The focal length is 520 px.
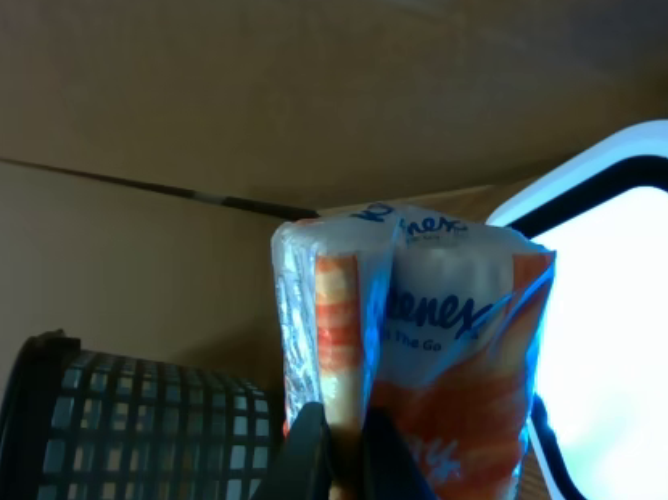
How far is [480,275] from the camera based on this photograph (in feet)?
0.29

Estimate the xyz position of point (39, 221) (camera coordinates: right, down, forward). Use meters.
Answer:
(-0.463, -0.046, 0.834)

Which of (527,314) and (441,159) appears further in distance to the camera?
(441,159)

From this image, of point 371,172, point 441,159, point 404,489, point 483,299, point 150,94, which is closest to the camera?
point 404,489

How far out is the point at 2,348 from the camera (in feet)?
2.62

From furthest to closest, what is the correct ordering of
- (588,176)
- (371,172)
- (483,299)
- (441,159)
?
(371,172)
(441,159)
(588,176)
(483,299)

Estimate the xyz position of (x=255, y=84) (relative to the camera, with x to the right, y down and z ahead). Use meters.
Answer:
(-0.035, -0.075, 0.236)

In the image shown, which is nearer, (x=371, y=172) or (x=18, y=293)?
(x=371, y=172)

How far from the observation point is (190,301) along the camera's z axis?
90.6 cm

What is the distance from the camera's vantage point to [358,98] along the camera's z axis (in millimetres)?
232

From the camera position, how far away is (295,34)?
0.592 ft

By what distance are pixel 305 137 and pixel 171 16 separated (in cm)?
13.4

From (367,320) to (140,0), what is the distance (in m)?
0.15

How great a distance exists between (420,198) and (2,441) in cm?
39.3

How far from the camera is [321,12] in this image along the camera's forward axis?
16.3 cm

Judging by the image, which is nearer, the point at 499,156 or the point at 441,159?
the point at 499,156

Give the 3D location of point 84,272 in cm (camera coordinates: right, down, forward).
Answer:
(-40.0, 3.6, 85.2)

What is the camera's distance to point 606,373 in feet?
0.40

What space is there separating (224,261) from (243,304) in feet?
0.28

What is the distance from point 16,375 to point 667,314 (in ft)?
1.67

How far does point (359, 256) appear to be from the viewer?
0.08 metres

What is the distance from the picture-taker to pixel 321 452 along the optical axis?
0.07m

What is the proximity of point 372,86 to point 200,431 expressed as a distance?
1.417 ft
